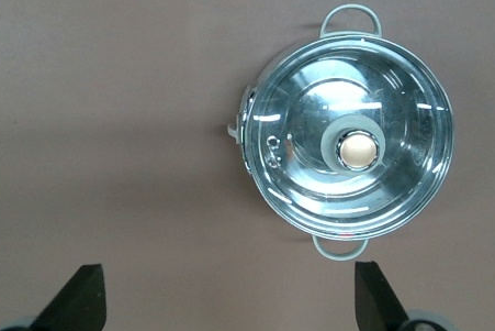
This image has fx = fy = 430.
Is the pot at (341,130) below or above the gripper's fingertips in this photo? The pot at (341,130) appears above the gripper's fingertips in the photo.
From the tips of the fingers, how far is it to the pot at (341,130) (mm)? 314 millimetres, roughly.
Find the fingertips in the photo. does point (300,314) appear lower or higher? In the photo, point (300,314) appears lower than the fingertips.
